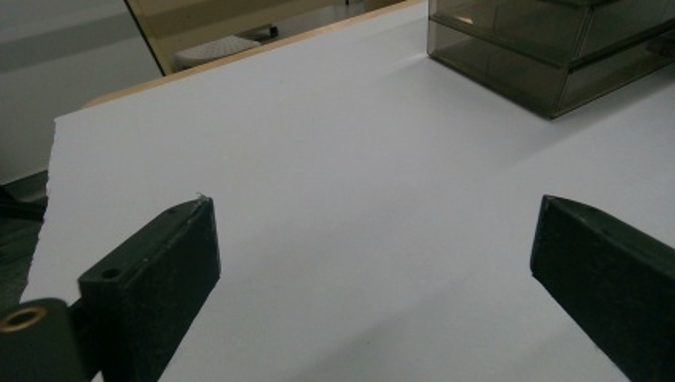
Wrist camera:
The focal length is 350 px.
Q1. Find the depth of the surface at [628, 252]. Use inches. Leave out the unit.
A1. 2.7

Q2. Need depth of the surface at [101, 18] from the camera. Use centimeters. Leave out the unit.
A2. 107.3

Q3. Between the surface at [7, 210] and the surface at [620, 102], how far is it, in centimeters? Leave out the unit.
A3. 153.7

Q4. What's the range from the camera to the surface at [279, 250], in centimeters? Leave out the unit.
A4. 18.1

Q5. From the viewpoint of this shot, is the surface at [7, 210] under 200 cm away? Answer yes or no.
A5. yes

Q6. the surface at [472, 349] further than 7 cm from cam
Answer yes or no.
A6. yes

